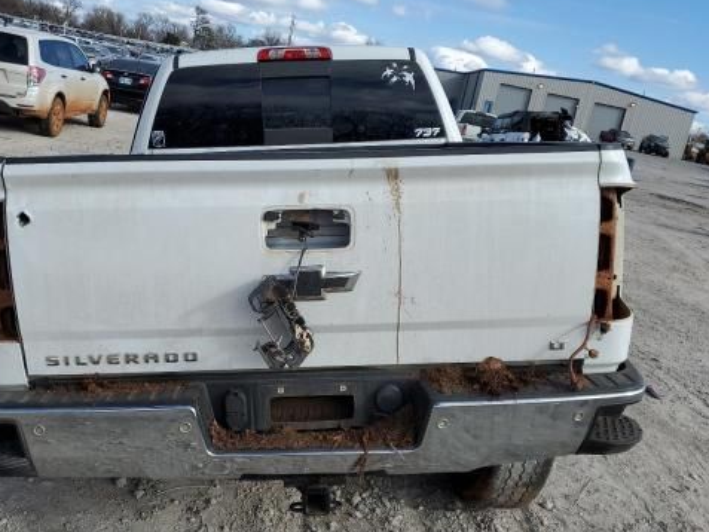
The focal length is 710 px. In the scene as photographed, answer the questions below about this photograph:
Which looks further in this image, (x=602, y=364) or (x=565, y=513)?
(x=565, y=513)

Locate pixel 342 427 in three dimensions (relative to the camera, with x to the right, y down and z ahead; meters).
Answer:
(-0.05, 0.64, 2.82)

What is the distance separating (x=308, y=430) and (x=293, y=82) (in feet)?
7.46

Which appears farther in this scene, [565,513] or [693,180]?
[693,180]

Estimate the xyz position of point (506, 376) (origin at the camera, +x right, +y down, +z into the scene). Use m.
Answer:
(0.58, 0.42, 2.75)

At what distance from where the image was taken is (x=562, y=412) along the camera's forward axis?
2710mm

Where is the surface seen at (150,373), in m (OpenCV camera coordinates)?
(-0.77, 0.41, 2.65)

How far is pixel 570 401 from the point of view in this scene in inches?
106

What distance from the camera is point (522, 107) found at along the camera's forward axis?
67628 millimetres

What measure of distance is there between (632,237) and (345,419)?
11045 millimetres

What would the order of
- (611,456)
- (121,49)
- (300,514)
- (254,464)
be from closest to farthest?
(254,464) < (300,514) < (611,456) < (121,49)

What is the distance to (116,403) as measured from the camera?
251 cm

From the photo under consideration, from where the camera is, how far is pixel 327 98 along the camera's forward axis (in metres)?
4.24

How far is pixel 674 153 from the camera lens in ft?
221

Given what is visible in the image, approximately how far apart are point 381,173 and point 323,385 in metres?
0.85

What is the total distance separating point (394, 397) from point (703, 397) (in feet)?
11.5

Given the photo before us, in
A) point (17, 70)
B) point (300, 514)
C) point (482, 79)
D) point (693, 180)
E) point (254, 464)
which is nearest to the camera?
point (254, 464)

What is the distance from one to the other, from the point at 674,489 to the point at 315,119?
9.38 ft

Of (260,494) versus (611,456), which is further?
(611,456)

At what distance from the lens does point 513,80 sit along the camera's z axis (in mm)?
68509

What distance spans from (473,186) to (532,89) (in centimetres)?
6953

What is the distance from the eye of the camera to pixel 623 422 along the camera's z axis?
2.98 metres

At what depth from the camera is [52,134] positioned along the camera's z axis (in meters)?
14.0
